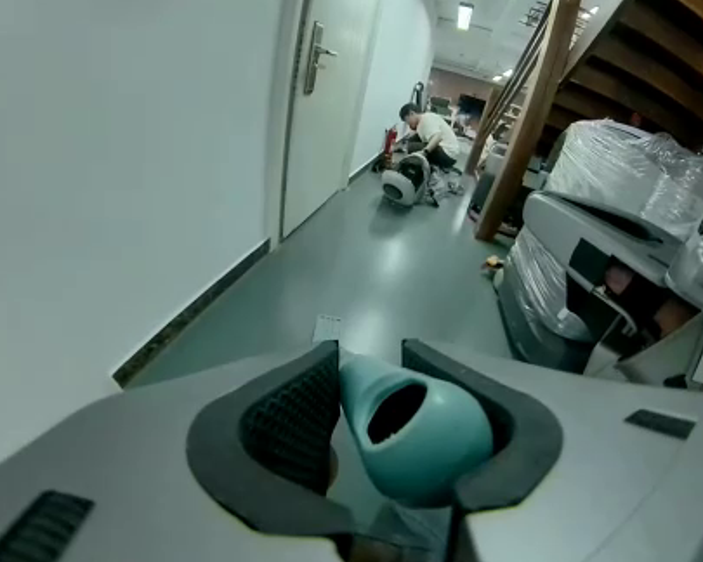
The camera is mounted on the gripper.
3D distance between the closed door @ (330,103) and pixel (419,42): 3.0 m
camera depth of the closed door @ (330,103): 1.4 m
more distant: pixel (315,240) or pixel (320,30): Pixel (315,240)
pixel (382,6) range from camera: 1.3 m
